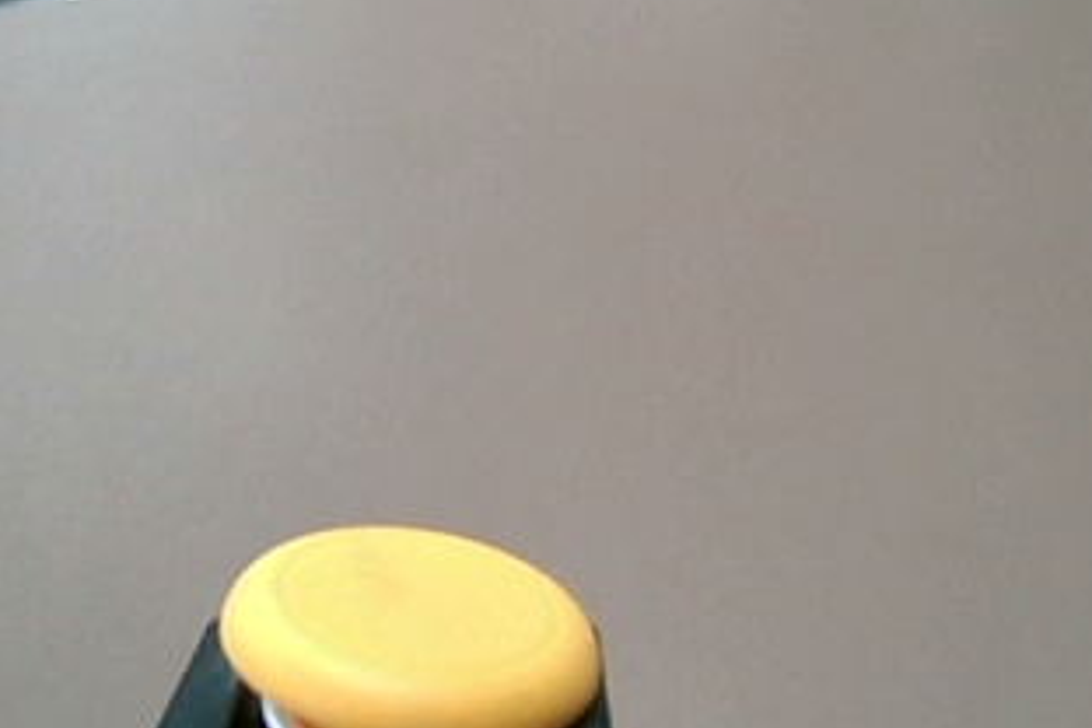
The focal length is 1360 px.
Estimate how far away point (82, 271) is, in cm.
43.0
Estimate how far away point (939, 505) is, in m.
0.315
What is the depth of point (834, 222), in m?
0.416
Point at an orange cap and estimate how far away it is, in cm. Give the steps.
Position in the image: (414, 652)
Endpoints: (229, 654), (596, 654)
Size in the image = 596 − 229 = 367 px
True size ≈ 3.5 cm
Depth = focal length × true size ÷ size in the image = 1360 × 3.5 ÷ 367 = 13.0 cm
